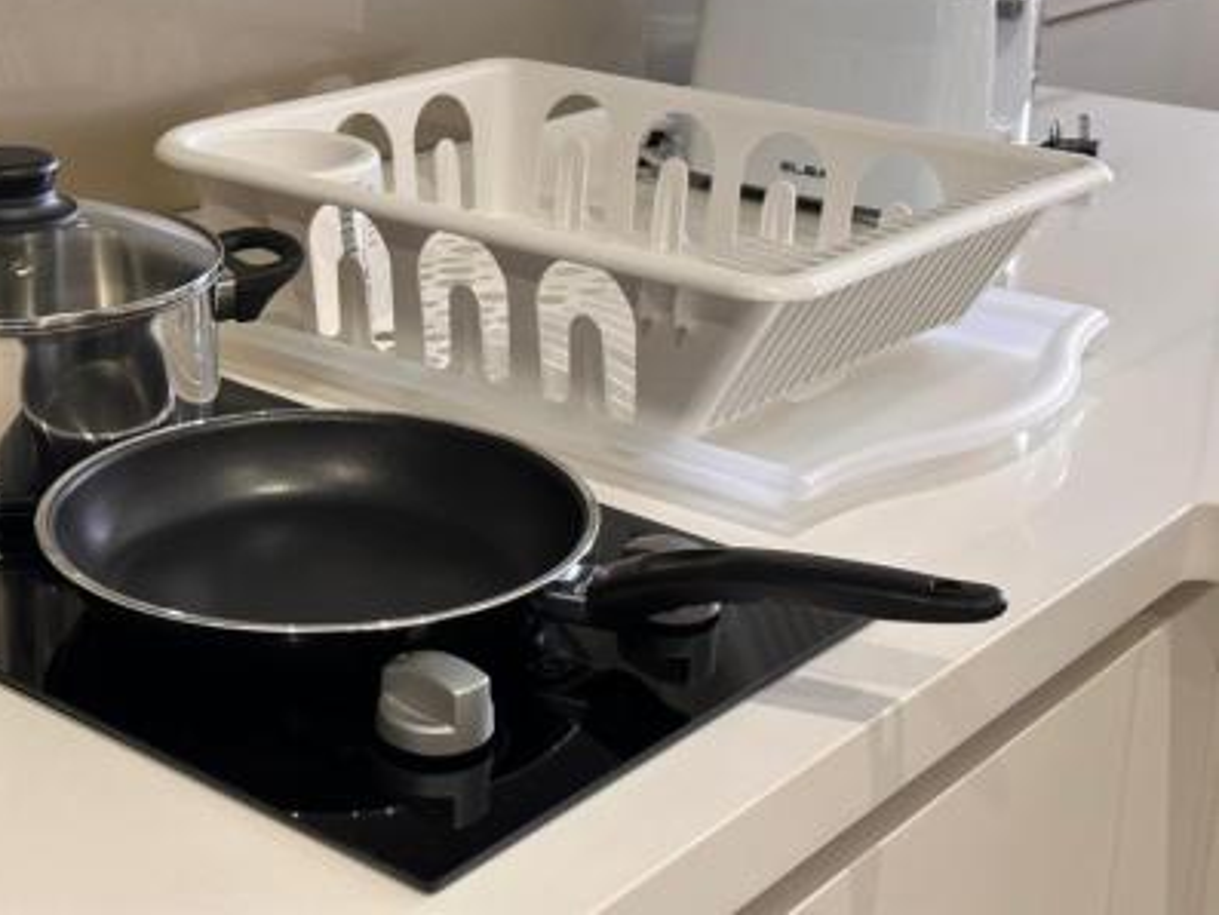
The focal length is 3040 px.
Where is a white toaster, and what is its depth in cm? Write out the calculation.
Location: (867, 44)
Edges: (701, 35), (1033, 53)
Apparent size = √((1033 - 701)² + (53 - 35)²) = 332 px
True size ≈ 20.5 cm
Distance from the camera = focal length × true size / apparent size = 3040 × 20.5 / 332 = 187.7 cm
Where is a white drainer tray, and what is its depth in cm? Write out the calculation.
Location: (781, 443)
Edges: (228, 369), (1063, 412)
Apparent size = √((1063 - 228)² + (412 - 369)²) = 836 px
True size ≈ 41.9 cm
Distance from the camera = focal length × true size / apparent size = 3040 × 41.9 / 836 = 152.4 cm
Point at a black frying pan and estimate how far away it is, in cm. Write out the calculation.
Location: (397, 532)
Edges: (47, 505), (996, 597)
Apparent size = √((996 - 47)² + (597 - 505)²) = 953 px
True size ≈ 42.1 cm
Distance from the camera = focal length × true size / apparent size = 3040 × 42.1 / 953 = 134.3 cm
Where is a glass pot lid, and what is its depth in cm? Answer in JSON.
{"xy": [1, 256], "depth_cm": 144.1}
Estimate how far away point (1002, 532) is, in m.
1.411
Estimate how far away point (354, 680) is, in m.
1.245
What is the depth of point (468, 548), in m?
1.350
